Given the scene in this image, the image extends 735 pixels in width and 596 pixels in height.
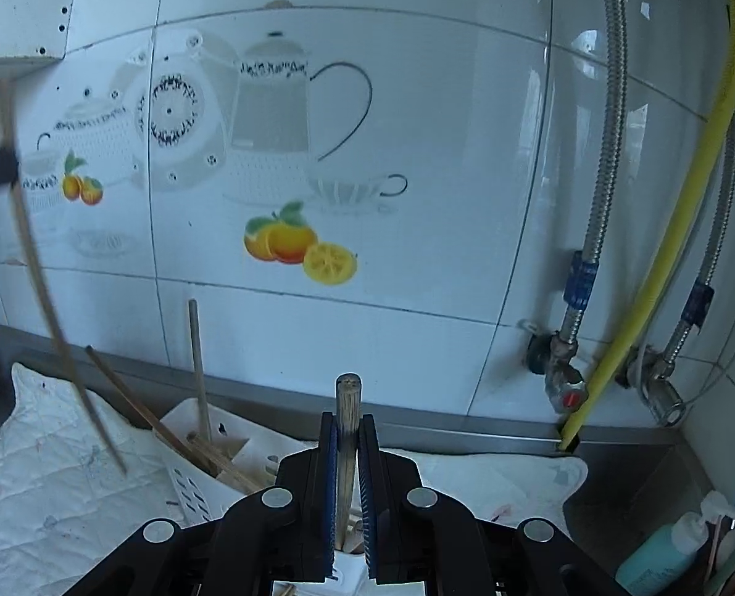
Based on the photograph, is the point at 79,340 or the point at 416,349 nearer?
the point at 416,349

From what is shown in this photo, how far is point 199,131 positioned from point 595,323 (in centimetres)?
39.7

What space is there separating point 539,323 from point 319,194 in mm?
224

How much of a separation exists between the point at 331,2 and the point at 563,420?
0.46 metres

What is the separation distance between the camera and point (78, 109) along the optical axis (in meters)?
0.26

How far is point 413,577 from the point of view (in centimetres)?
6.3

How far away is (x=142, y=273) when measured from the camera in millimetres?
335

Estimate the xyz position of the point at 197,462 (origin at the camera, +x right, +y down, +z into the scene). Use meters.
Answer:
(-0.135, 0.130, 0.261)

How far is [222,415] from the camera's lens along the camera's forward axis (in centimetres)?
29.8

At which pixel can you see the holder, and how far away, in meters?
[220, 466], 0.259 meters

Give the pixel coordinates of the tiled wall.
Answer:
(405, 219)

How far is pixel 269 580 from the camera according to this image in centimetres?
5.7

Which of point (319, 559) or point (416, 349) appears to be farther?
point (416, 349)

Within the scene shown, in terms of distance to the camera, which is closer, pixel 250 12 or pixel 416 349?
pixel 250 12

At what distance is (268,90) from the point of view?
26.1 cm

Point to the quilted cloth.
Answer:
[4, 527]

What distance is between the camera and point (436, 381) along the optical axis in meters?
0.36

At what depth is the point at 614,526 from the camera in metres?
0.35

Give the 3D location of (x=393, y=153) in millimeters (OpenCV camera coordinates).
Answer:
(21, -112, 278)

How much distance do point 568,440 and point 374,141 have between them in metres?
0.36
